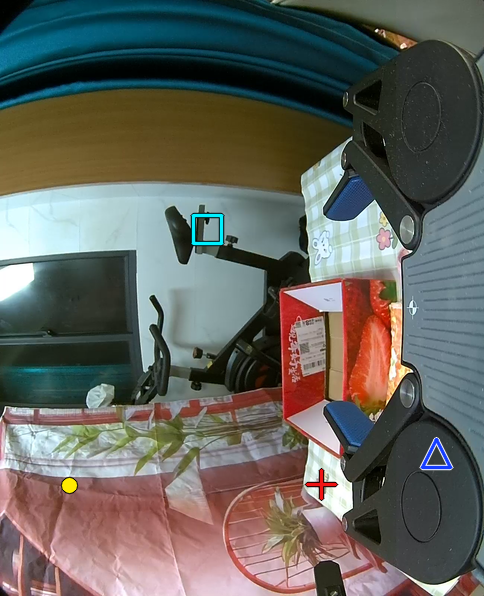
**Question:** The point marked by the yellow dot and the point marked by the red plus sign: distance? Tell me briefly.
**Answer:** Around 0.801 meters, point to point.

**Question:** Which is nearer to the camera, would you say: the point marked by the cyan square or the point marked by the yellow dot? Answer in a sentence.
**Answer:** The closer one is the point marked by the yellow dot.

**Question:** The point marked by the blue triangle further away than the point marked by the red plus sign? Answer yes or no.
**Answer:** no

